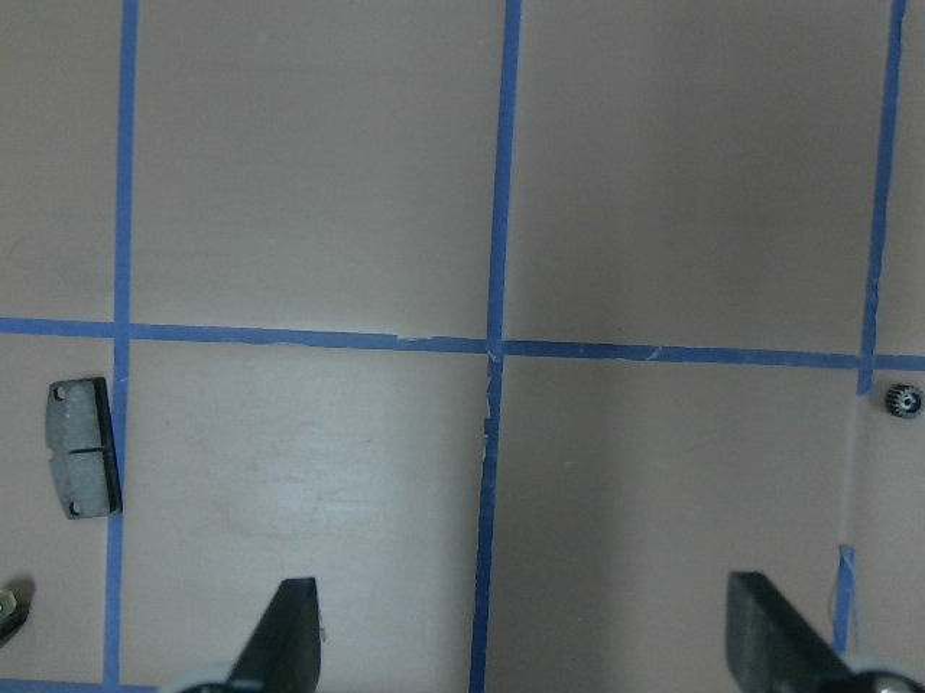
Should the end effector go left or right so it's aligned with the small black bearing gear near (901, 400)? Answer: Right
How far past the fingertips, in the pointing direction, is the small black bearing gear near (901, 400)? Answer: 27.5 cm
